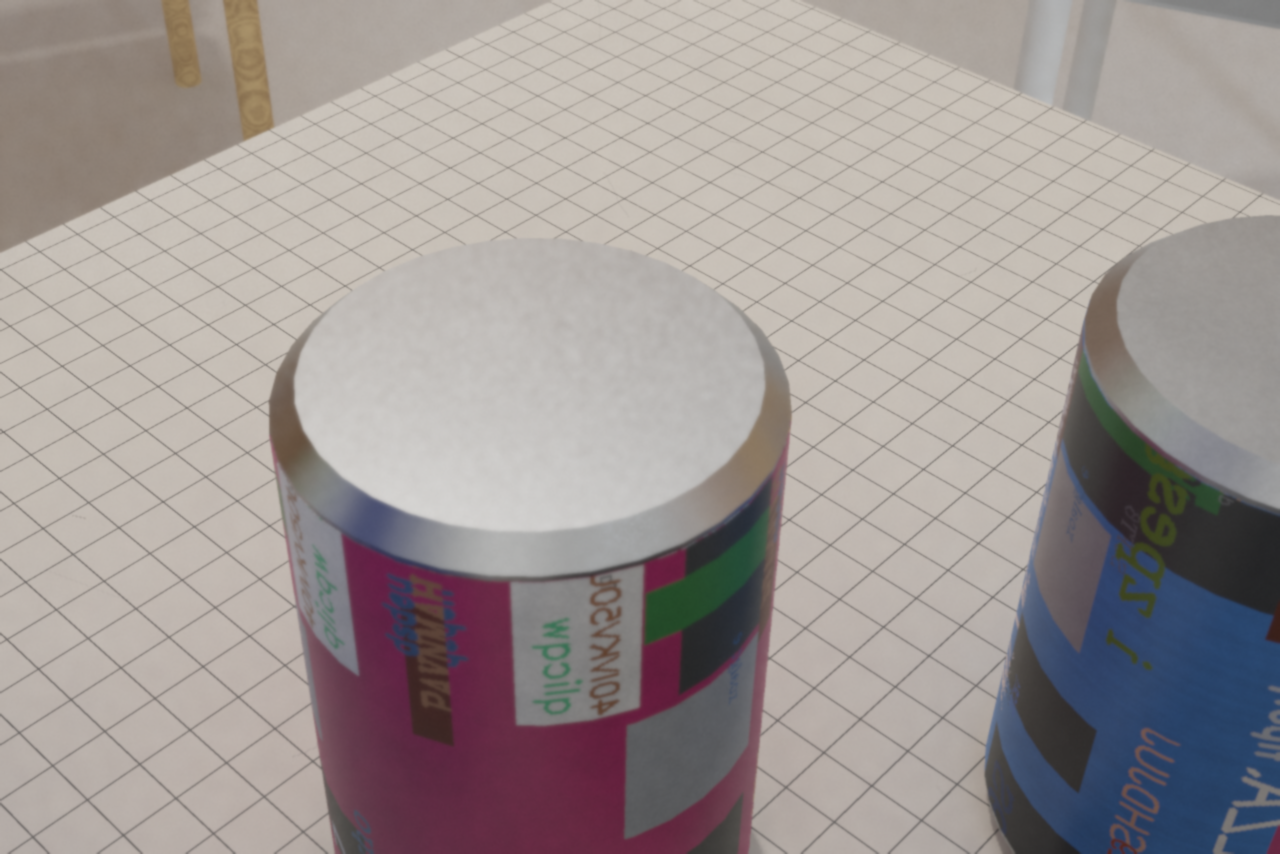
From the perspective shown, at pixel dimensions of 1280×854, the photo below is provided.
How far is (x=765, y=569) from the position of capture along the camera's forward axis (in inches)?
9.78

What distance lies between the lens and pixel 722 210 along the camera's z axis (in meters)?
0.476

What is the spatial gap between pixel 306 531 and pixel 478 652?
2.9 cm

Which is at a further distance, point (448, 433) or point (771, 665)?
point (771, 665)

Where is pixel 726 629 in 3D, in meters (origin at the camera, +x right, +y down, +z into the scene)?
(0.012, 0.028, 0.243)

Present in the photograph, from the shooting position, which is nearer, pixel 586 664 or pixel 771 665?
pixel 586 664

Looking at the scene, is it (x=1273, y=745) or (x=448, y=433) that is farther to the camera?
(x=1273, y=745)

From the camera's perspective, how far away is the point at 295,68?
6.266ft

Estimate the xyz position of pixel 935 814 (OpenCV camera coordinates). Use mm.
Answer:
(55, 72, 322)

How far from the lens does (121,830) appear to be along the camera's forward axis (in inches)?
12.43

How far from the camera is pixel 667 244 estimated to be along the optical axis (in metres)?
0.463

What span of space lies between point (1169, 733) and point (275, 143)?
1.067 feet

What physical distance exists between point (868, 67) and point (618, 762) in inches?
13.47

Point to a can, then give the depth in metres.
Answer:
(534, 551), 0.219 metres

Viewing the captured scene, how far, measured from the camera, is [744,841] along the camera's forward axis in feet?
0.966

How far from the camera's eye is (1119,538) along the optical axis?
0.834ft

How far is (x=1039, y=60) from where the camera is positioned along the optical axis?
3.847 ft

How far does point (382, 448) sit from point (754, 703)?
0.249 feet
